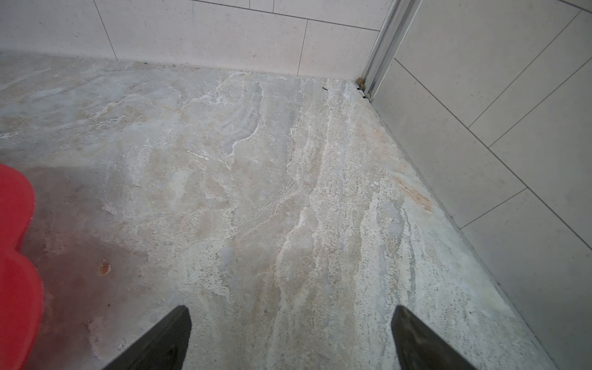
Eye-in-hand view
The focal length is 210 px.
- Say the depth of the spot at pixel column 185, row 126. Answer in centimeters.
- 25.2 centimeters
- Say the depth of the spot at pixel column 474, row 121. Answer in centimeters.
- 27.3 centimeters
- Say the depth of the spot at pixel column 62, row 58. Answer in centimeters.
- 28.5 centimeters
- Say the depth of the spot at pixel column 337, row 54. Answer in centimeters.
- 40.0 centimeters
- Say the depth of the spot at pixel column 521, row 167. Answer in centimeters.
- 23.3 centimeters
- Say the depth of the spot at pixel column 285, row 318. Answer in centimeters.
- 15.5 centimeters
